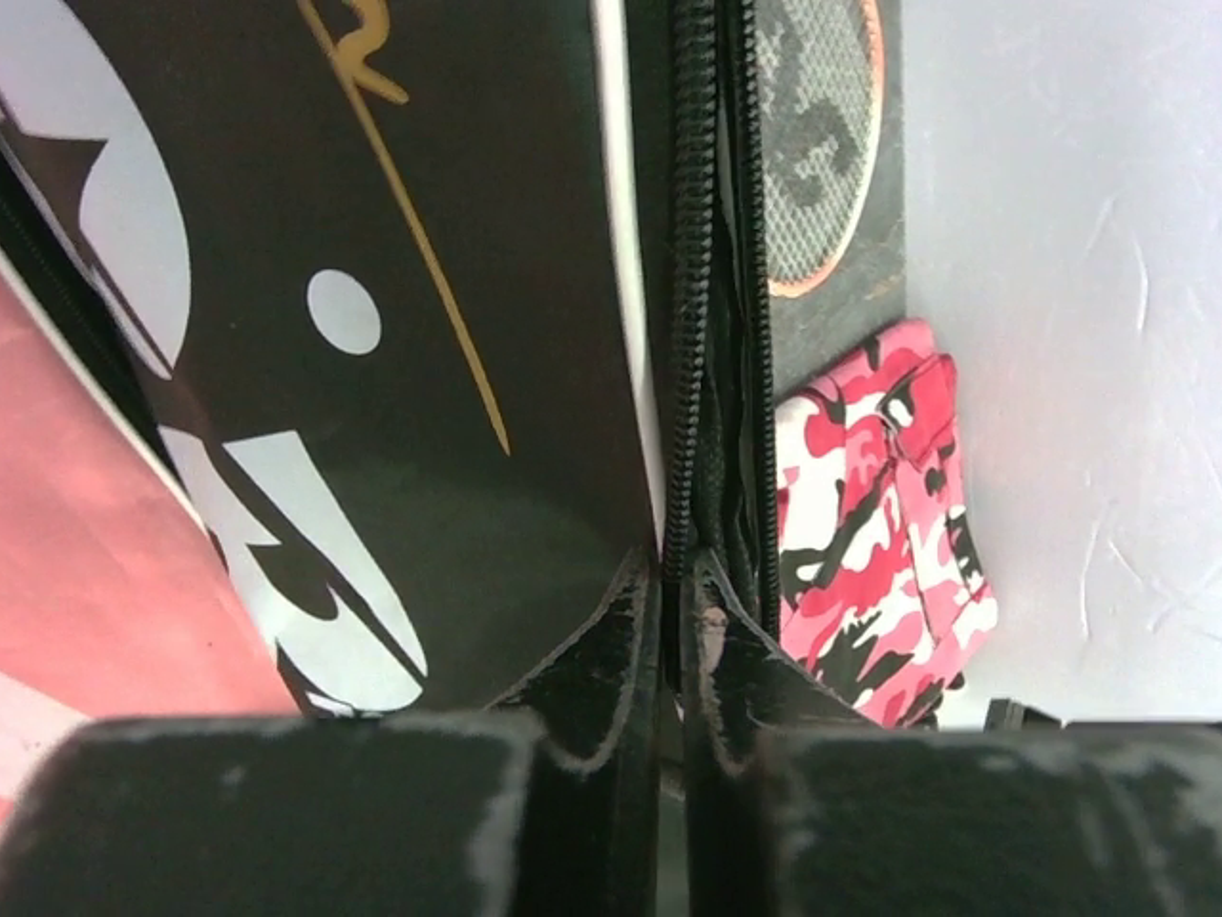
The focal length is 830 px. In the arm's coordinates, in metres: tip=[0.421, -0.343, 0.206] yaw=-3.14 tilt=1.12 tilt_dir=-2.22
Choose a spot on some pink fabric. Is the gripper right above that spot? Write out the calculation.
Pink fabric: at (54, 616)
Where the gripper would land: (230, 491)
Offset right in the picture ≈ -0.049 m
Offset up in the picture ≈ -0.030 m
Picture right, in the arm's axes = (cos(yaw), sin(yaw)) = (cos(-3.14), sin(-3.14)) = (-1.000, -0.002)
Picture up, in the arm's axes = (-sin(yaw), cos(yaw)) = (0.002, -1.000)
Move = offset right * picture right + offset up * picture up = -0.049 * (-1.000, -0.002) + (-0.030) * (0.002, -1.000) = (0.049, 0.030) m
Target = tip + move = (0.421, -0.343) + (0.049, 0.030) = (0.470, -0.313) m
Length of the move = sqrt(0.049^2 + 0.030^2) = 0.057 m
Lined up (within 0.02 m)? 0.057 >= 0.02, so no
